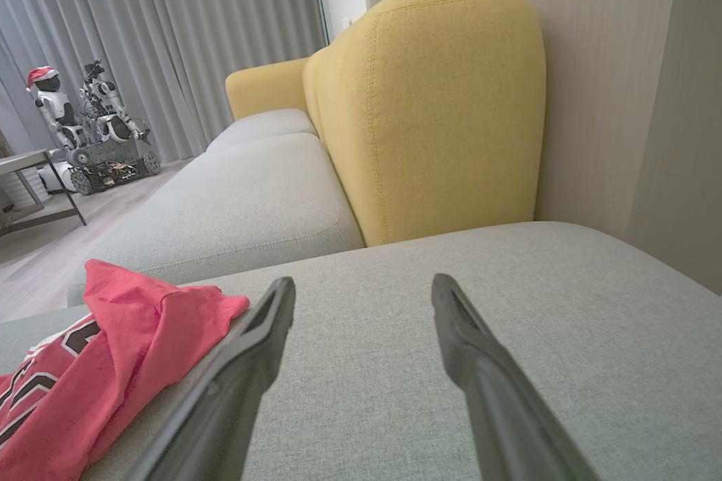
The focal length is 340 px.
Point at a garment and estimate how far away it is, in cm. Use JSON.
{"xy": [33, 423], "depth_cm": 20.5}
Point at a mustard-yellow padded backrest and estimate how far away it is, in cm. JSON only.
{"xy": [427, 88], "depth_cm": 48.3}
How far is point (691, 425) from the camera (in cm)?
19.8
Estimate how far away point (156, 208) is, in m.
0.793
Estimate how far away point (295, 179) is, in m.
0.857
